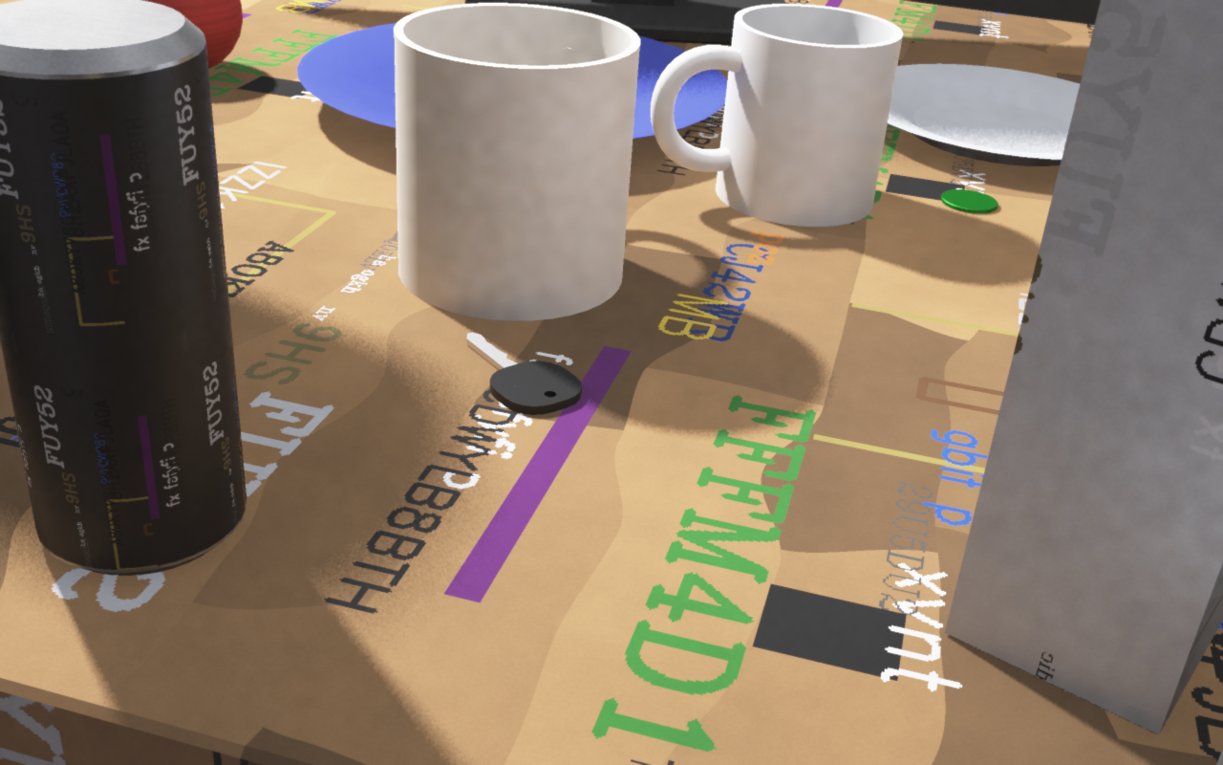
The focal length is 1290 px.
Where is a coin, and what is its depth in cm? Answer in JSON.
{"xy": [969, 201], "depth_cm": 59.7}
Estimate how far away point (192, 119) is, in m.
0.28
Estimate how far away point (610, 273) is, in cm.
48.1
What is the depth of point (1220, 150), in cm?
24.7
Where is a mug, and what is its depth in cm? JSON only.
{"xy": [513, 158], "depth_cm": 43.5}
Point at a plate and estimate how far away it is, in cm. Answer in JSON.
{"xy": [985, 112], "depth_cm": 71.5}
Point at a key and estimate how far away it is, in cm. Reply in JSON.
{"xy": [527, 382], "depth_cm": 42.1}
